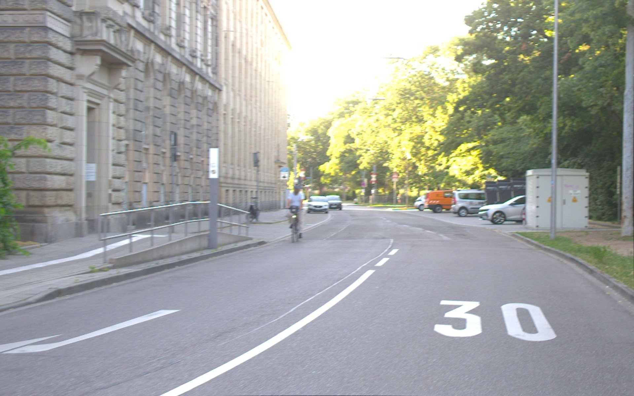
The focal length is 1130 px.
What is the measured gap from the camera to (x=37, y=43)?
24.1 metres

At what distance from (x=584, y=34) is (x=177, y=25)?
53.2 feet

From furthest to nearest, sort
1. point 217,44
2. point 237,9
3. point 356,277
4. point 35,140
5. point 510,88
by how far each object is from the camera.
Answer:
point 237,9 > point 217,44 > point 510,88 > point 35,140 > point 356,277

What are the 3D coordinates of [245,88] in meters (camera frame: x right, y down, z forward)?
(-4.07, -6.16, 66.36)

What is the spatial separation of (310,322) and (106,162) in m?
17.1

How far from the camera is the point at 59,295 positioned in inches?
621

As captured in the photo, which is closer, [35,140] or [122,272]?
[122,272]

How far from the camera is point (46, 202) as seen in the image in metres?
24.0

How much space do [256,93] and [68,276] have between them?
55.4m

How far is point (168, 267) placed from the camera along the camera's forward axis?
21.3 m

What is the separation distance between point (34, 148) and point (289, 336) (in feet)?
36.5

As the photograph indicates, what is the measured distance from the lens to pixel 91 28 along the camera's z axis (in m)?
26.3

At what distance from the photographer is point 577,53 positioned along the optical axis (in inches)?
1653

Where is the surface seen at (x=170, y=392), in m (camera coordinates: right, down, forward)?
(-1.06, 1.45, 8.30)

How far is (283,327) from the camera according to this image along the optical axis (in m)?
12.1

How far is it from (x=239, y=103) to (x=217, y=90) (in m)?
8.16

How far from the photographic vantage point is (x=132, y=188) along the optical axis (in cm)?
3150

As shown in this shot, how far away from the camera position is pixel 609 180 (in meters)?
56.2

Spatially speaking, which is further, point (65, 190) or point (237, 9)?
point (237, 9)

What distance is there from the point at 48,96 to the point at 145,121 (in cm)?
1438

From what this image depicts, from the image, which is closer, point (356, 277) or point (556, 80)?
point (356, 277)

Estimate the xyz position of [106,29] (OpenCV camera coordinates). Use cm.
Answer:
(-487, -383, 2643)

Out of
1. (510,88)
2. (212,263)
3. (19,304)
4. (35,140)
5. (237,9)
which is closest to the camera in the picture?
(19,304)
